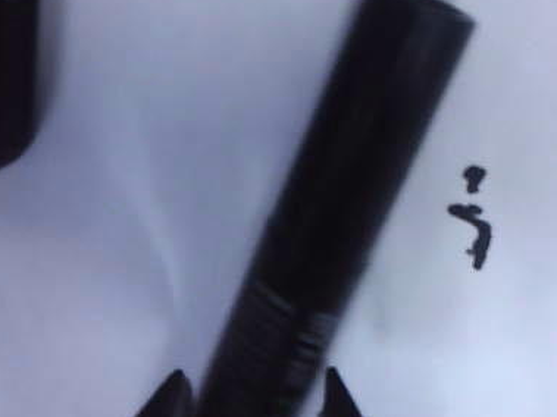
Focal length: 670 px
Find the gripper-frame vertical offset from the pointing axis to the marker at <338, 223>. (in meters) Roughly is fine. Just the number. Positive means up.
0.02
